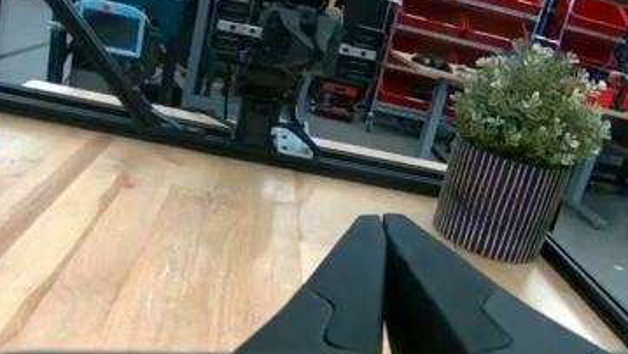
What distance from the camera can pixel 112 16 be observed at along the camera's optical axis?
265.8cm

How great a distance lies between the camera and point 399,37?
456.8cm

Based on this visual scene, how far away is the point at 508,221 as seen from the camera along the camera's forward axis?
0.624 metres

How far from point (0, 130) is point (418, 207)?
0.524 metres

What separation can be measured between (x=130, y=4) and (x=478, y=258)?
248.1 cm

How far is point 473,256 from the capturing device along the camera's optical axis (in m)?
0.637

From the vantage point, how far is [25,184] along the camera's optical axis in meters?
0.558

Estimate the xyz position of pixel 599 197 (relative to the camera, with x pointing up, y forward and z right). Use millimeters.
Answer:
(-145, 4101, 2083)

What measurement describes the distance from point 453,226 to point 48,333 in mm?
442

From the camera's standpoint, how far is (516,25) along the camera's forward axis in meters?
4.591

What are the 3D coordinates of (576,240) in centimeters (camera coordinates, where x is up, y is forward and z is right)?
(-35.9, 320.2, 148.8)

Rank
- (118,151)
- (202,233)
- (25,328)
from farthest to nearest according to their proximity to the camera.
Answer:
(118,151), (202,233), (25,328)

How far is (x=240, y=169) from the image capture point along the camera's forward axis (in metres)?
0.737

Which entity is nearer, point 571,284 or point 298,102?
point 571,284

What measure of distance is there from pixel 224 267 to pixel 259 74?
30.6 cm

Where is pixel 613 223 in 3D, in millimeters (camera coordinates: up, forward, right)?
(-295, 3611, 1921)

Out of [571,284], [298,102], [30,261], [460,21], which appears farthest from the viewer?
[460,21]

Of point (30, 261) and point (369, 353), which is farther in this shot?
point (30, 261)

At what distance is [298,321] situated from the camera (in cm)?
6.6

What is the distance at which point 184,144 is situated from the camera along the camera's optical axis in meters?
0.756

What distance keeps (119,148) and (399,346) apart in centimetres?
67.0

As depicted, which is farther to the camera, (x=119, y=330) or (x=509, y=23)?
(x=509, y=23)

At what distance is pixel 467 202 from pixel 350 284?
0.589 metres
